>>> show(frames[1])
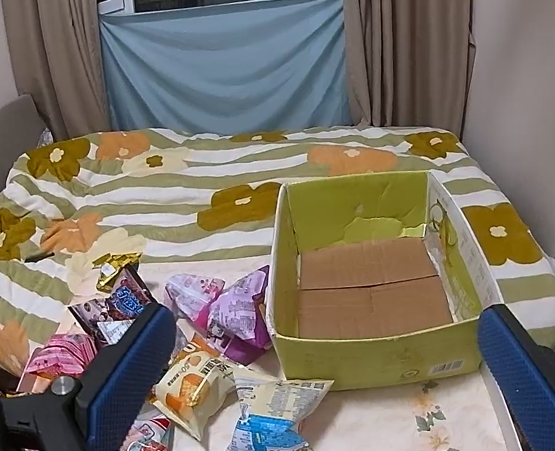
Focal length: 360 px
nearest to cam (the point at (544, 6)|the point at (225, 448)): The point at (225, 448).
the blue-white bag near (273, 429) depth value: 308 millimeters.
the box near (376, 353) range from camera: 333 millimeters.
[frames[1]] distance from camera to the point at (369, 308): 496 millimeters.
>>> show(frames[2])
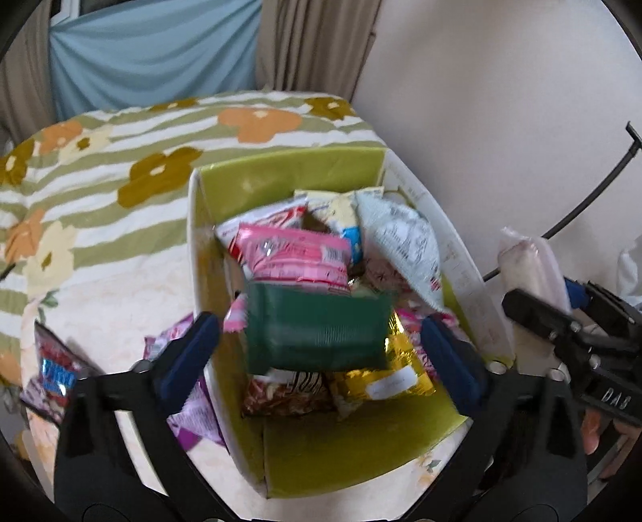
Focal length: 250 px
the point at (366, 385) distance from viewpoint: 181 millimeters.
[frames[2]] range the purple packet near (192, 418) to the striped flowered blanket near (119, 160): 816 millimeters.
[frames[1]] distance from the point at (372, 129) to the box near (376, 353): 1292 millimeters.
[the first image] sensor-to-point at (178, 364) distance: 405 millimeters.
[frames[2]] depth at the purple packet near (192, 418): 144 millimeters.
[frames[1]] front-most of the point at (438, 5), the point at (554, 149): The point at (554, 149).
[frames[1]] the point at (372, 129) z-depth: 1464 millimeters.
